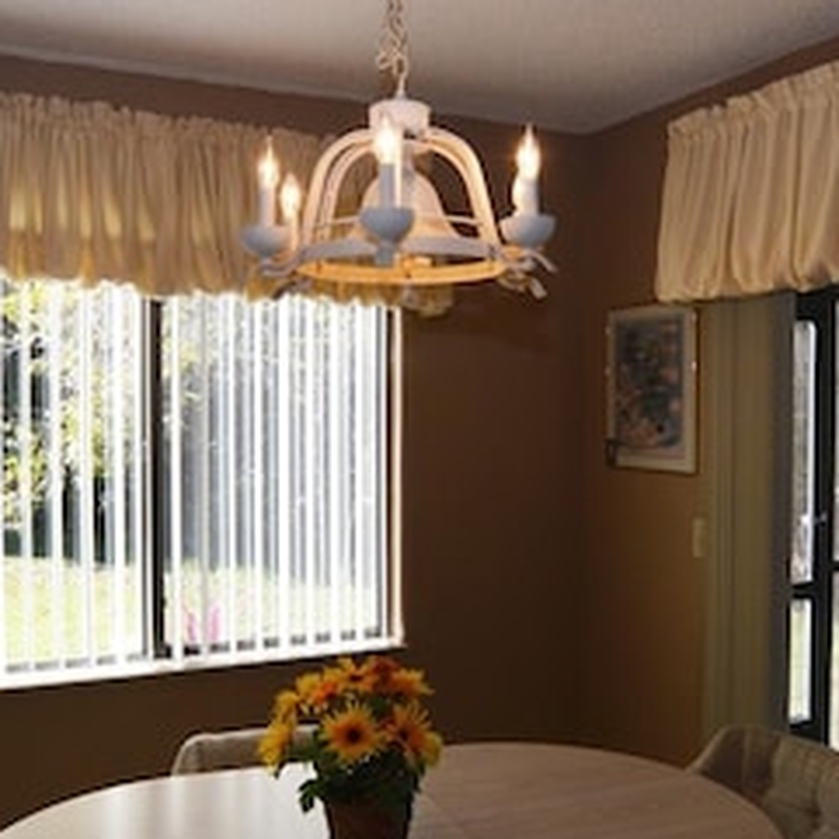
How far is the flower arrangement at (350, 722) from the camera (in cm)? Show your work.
Edge pixels: (258, 741), (443, 741)
Physical size: about 33.0 cm
Apparent size = 443 - 258 = 185 px
Focal length: about 1040 px
Distance = focal length * physical size / apparent size = 1040 * 33.0 / 185 = 185.5 cm
